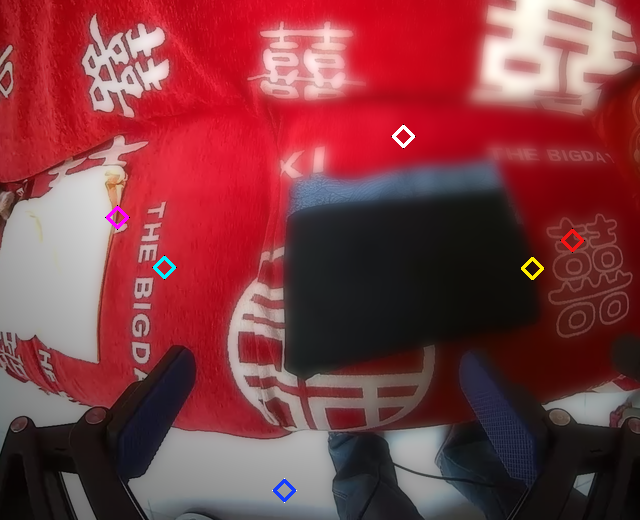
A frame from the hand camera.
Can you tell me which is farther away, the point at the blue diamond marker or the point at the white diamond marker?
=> The point at the blue diamond marker
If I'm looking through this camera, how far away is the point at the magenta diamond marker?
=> 18.2 in
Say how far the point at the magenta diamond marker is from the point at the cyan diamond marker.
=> 6.2 in
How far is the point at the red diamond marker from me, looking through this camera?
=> 13.7 in
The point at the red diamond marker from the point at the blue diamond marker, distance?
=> 35.7 in
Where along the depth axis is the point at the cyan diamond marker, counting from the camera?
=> 16.5 in
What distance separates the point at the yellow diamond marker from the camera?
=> 11.9 in
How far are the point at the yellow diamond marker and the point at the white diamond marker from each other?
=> 10.6 in
